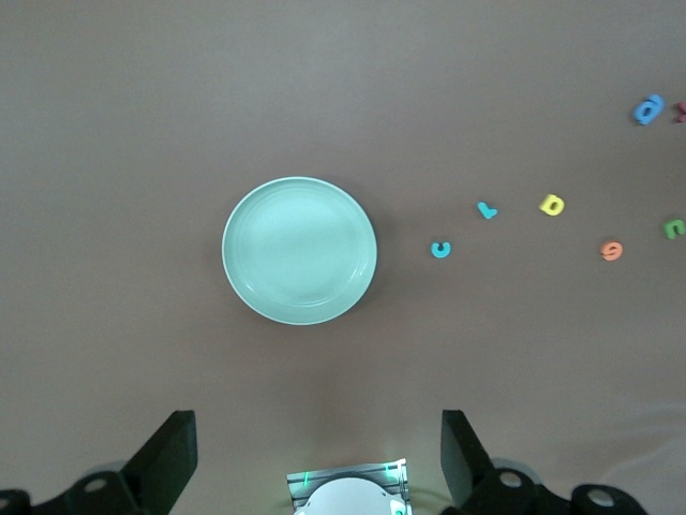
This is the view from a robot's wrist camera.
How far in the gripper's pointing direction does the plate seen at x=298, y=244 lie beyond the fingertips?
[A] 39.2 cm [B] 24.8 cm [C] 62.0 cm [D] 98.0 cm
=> [A] 39.2 cm
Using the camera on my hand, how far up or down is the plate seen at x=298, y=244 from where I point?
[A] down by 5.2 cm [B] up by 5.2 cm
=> [B] up by 5.2 cm
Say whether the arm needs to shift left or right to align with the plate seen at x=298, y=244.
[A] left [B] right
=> [A] left
